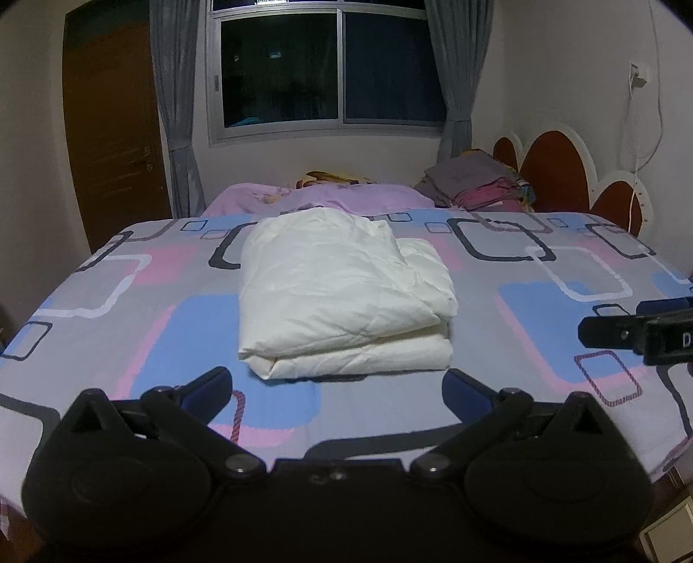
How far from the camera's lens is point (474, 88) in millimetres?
1788

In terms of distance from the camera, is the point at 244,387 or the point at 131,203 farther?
the point at 131,203

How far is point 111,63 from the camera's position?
134.4 centimetres

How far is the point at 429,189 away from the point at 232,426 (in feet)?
6.360

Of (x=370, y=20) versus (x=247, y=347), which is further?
(x=370, y=20)

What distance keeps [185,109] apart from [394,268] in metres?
1.954

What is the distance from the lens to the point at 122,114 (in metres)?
1.568

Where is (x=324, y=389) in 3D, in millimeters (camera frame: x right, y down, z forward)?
(-16, 113, 364)

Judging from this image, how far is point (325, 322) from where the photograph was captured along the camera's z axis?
1.144ft

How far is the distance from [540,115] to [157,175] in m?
2.553

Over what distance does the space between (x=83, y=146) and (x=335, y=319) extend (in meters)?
2.498

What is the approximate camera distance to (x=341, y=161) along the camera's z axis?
2.059 metres

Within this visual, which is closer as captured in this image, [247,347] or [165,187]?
[247,347]

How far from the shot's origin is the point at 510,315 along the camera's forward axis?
0.468 metres

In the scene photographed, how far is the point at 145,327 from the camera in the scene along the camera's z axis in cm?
43.2

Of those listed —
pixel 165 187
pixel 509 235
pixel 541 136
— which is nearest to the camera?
pixel 509 235

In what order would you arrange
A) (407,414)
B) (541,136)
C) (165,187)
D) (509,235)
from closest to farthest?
1. (407,414)
2. (509,235)
3. (541,136)
4. (165,187)

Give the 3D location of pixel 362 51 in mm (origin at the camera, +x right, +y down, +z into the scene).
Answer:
(169, -1622, 1713)

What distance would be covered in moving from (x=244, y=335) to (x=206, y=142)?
1988 mm

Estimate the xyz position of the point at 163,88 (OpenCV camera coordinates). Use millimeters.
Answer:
(-1068, -1256, 1474)

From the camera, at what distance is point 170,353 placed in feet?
1.278

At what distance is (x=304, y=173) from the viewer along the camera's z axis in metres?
2.068

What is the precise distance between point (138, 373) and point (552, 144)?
206.9cm
